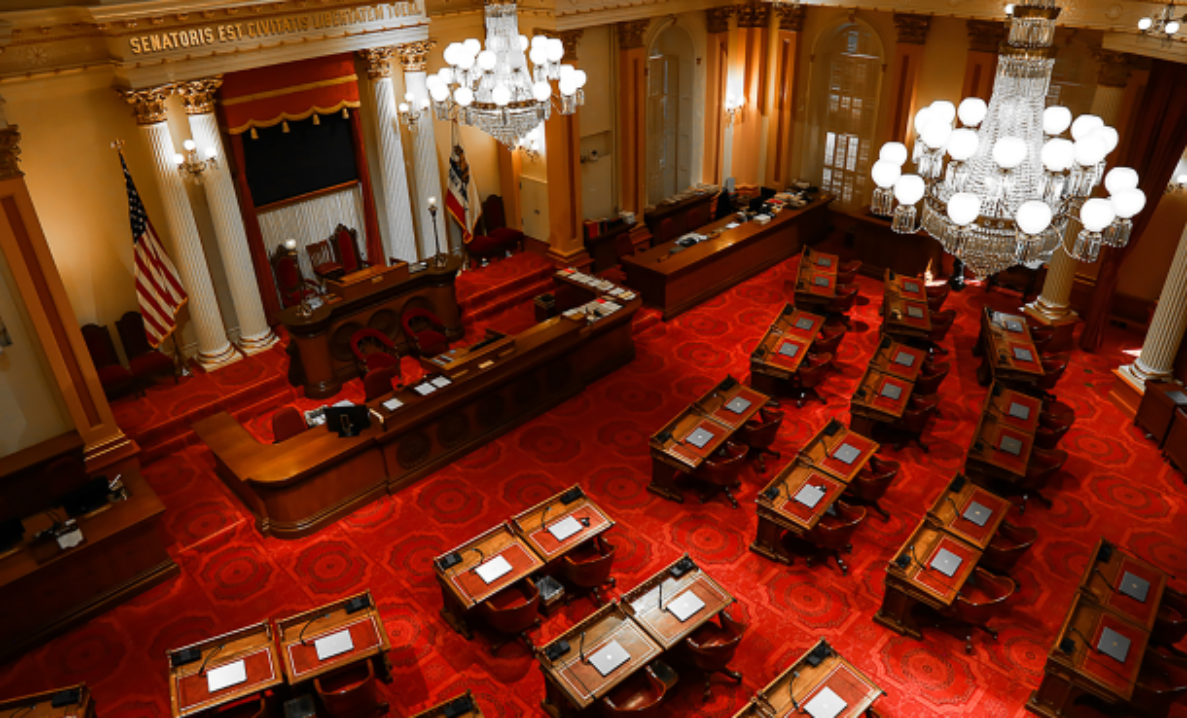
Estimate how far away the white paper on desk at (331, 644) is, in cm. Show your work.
Endpoints: (316, 651), (351, 638)
Real size ≈ 29.0 cm
Size in the image = sqrt((351 - 316)^2 + (651 - 638)^2) = 37 px
Focal length ≈ 810 px
Depth = focal length * real size / size in the image = 810 * 29.0 / 37 = 634.9 cm
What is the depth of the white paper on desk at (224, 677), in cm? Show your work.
Endpoints: (207, 682), (245, 670)
Real size ≈ 29.5 cm
Size in the image = sqrt((245 - 207)^2 + (682 - 670)^2) = 40 px
Depth = focal length * real size / size in the image = 810 * 29.5 / 40 = 597.4 cm
